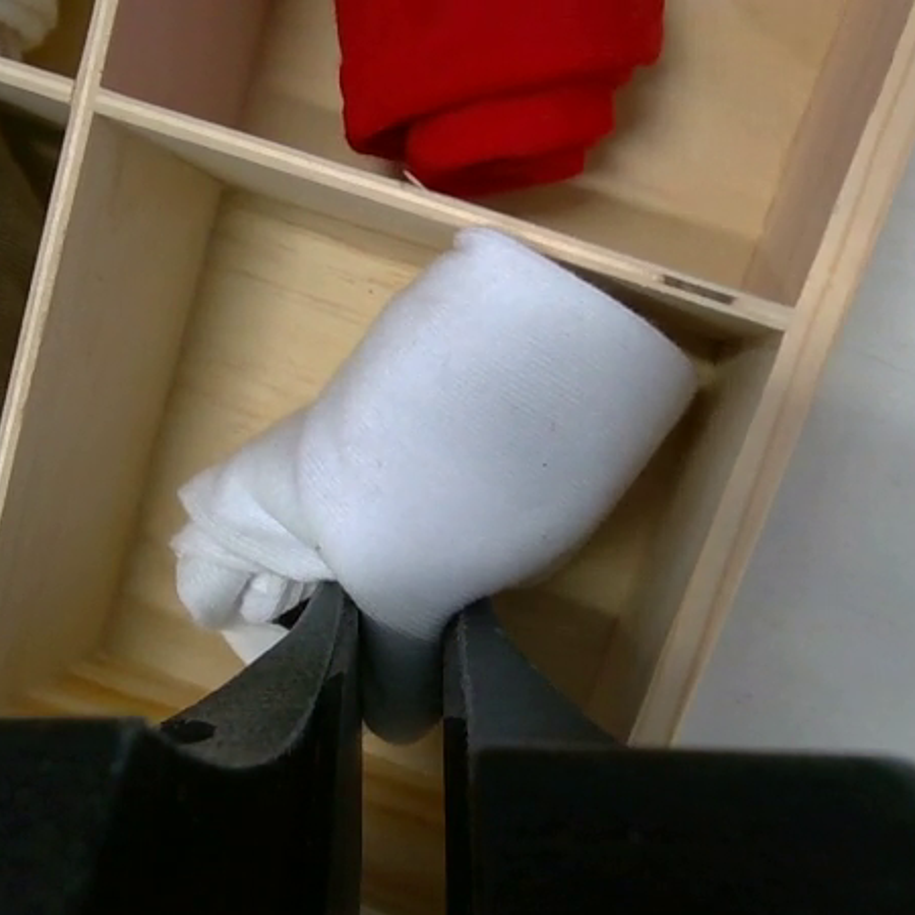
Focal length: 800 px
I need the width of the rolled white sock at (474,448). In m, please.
0.042m

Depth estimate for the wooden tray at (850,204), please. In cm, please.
10.4cm

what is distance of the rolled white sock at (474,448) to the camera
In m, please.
0.111m

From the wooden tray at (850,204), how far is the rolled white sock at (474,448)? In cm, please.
5.9cm

